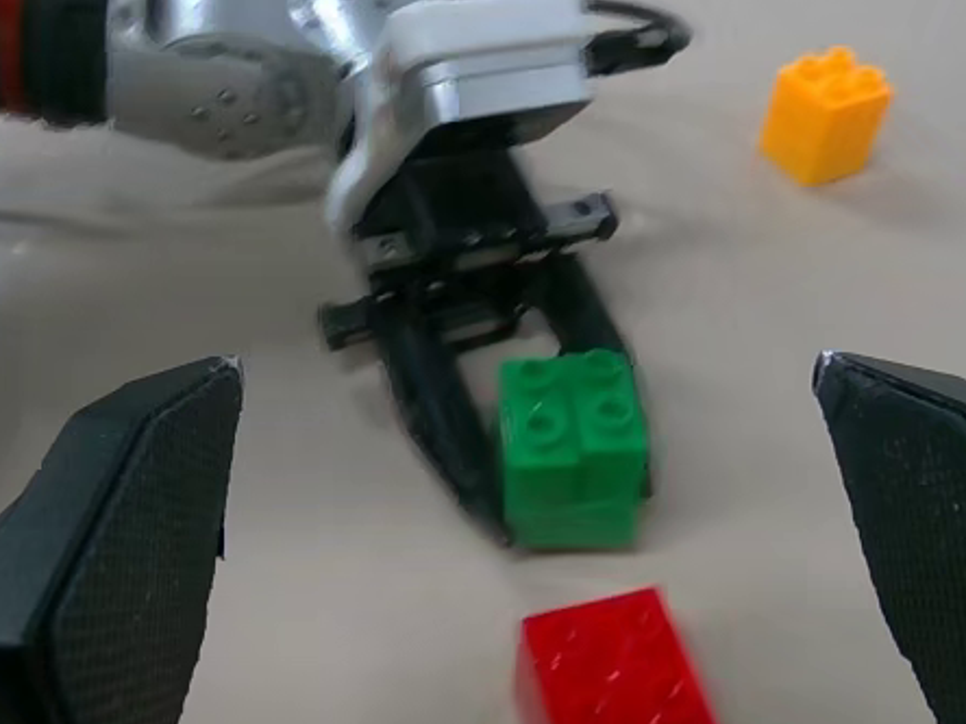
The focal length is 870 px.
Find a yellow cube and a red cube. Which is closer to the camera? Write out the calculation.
Yellow cube: pixel (830, 101), depth ≈ 32.4 cm
Red cube: pixel (612, 698), depth ≈ 16.9 cm
Depths: 16.9 < 32.4
Closer: red cube
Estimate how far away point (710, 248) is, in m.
0.322
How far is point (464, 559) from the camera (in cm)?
23.0
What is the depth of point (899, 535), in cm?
8.5
